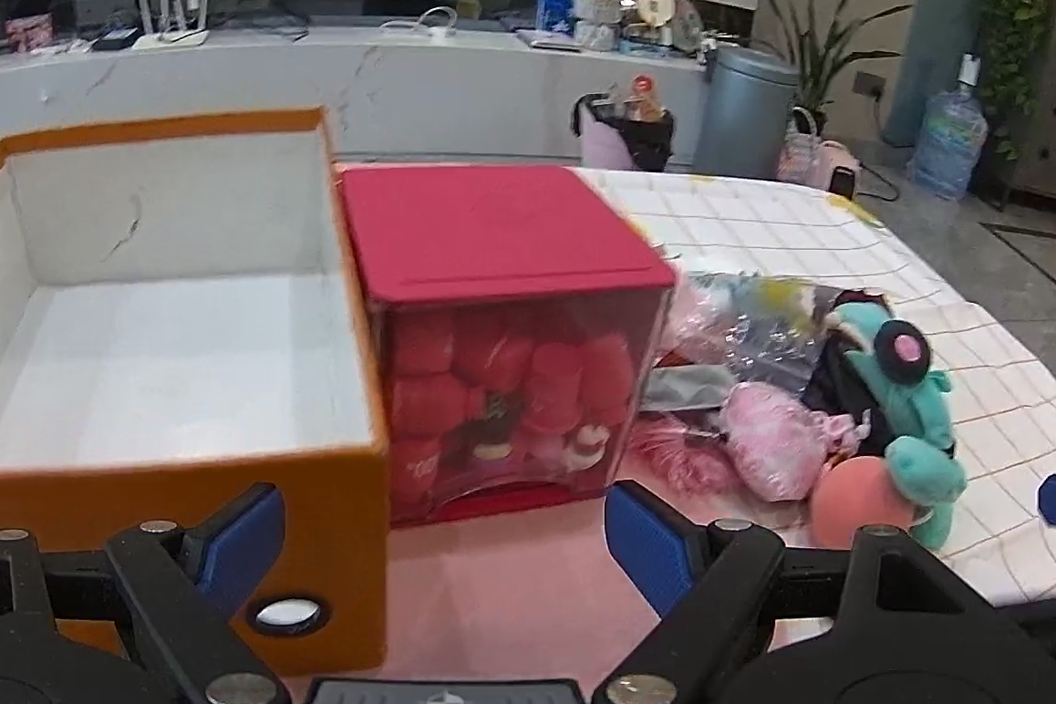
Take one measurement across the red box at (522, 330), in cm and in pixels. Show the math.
Actual span ≈ 16.0 cm
Endpoints: (497, 166), (549, 504)
Apparent span = √((549 − 497)² + (504 − 166)²) = 342 px
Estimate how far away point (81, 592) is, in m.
0.087
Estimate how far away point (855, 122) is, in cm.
215.8
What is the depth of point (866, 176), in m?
2.074
